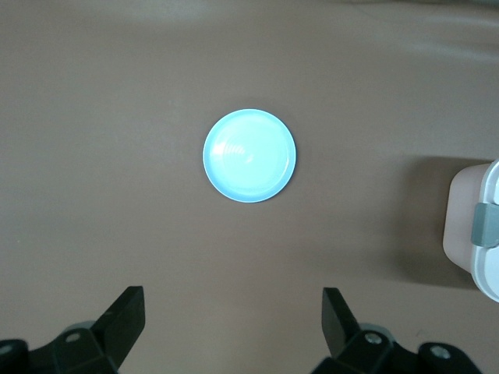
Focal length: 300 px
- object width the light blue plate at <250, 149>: 18.6 cm
